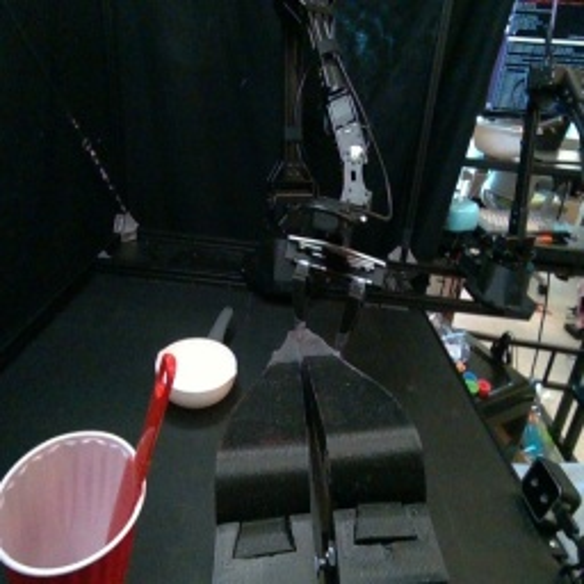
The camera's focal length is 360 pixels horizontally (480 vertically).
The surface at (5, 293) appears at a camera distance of 22.5 inches.
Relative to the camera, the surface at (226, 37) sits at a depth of 33.5 inches.
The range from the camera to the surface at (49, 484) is 11.4 inches.
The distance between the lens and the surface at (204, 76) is 34.4 inches.
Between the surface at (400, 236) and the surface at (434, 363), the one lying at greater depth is the surface at (400, 236).
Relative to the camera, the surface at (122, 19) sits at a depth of 32.5 inches.
